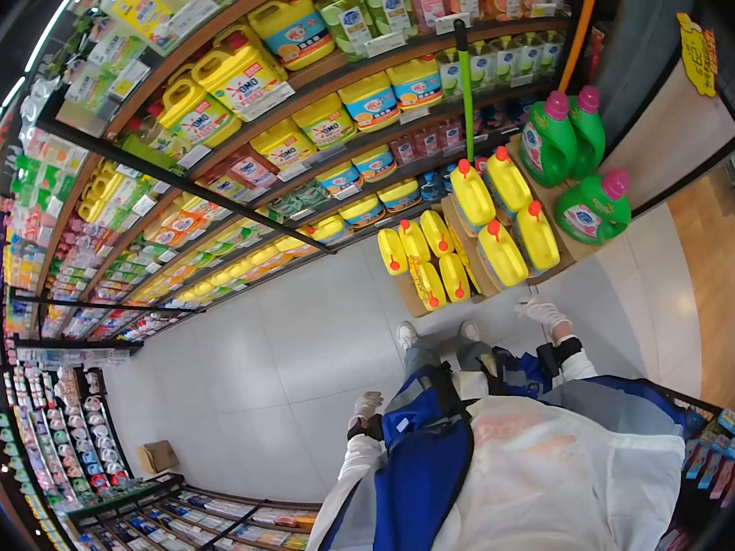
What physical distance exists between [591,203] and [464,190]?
359mm

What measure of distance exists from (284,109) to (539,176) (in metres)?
0.788

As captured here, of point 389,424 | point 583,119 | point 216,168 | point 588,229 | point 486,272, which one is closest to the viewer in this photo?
point 389,424

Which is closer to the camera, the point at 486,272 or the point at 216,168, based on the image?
the point at 216,168

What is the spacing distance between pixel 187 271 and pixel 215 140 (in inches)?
40.10

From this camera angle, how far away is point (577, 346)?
17.19 inches

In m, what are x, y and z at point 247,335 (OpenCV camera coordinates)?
(-0.846, 0.424, 1.828)

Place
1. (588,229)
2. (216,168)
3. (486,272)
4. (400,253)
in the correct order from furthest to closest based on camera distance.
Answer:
(400,253) > (486,272) > (216,168) > (588,229)

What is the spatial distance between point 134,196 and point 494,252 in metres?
1.077

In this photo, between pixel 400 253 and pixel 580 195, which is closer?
pixel 580 195

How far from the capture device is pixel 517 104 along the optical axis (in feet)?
2.819

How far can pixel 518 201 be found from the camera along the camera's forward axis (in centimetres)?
67.5

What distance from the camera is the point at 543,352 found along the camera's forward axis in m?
0.459

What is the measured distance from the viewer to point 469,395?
440mm

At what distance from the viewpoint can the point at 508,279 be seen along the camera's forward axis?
2.160ft

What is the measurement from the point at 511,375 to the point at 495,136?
3.291ft

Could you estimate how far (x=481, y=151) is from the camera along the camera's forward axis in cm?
115.1

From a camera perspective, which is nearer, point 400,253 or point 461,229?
point 461,229

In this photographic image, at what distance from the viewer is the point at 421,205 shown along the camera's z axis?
1.471 m

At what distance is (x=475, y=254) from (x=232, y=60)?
903 millimetres

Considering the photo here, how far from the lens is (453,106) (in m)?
0.819

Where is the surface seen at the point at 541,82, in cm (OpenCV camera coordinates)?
(65.4, -71.9, 71.5)

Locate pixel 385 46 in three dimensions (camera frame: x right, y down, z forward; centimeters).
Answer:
(4.1, -51.8, 48.1)
